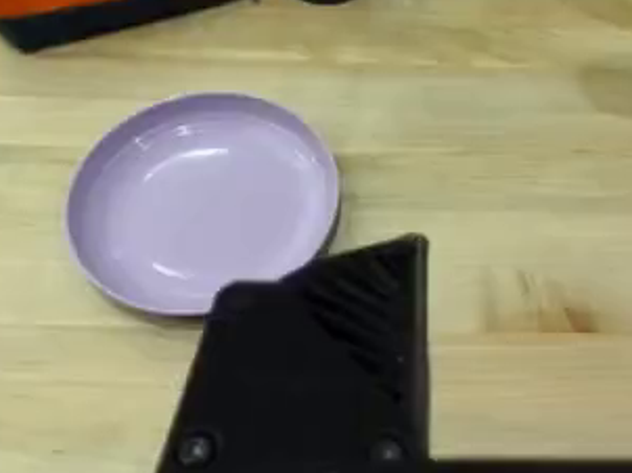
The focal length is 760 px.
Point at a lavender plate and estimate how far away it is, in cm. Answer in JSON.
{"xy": [201, 204], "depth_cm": 52.7}
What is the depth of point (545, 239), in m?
0.53
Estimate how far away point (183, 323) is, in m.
0.48
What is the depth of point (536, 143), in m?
0.58
